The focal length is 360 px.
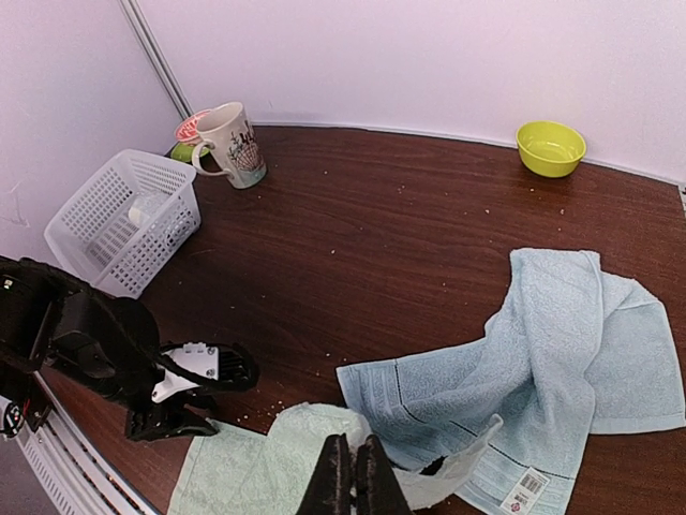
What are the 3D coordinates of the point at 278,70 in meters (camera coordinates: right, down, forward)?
(-0.145, -0.382, 0.677)

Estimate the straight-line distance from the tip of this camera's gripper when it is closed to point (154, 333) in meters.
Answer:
0.219

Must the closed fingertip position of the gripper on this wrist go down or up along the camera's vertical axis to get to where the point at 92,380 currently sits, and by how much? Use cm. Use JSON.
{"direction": "down", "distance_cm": 5.4}

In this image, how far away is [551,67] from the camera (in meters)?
0.440

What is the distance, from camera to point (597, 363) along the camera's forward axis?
31.2 centimetres

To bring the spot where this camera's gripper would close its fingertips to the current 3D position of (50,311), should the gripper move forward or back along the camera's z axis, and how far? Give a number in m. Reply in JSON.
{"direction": "forward", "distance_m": 0.134}

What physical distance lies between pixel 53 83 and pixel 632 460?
1.140m

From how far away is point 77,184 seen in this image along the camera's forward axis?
674 millimetres

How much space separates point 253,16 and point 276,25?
0.054 m

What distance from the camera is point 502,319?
36.3 centimetres

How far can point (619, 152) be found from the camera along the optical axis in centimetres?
48.0

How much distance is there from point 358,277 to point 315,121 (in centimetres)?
44.0

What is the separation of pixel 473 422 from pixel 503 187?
13.69 inches

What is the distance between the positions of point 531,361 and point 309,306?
27.1 cm

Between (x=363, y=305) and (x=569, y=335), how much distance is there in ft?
0.790

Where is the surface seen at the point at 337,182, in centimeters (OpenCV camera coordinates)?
(-1.9, -11.9, 59.3)

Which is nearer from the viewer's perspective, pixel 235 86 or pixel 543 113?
pixel 543 113

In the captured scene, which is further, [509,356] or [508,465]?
[509,356]

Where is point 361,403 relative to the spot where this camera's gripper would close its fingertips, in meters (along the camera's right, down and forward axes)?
(0.012, 0.099, 0.264)

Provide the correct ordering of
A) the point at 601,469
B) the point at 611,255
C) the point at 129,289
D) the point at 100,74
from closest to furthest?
the point at 601,469, the point at 611,255, the point at 129,289, the point at 100,74

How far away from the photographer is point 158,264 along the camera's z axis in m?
0.544

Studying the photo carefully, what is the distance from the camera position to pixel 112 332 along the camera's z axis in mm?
214

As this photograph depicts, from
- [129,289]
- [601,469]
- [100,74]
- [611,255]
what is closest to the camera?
[601,469]

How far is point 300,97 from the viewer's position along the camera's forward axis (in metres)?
0.712

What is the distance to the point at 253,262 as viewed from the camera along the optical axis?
20.64 inches

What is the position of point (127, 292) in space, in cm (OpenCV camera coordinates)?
(-35.1, 5.9, 50.1)

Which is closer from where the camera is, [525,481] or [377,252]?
[525,481]
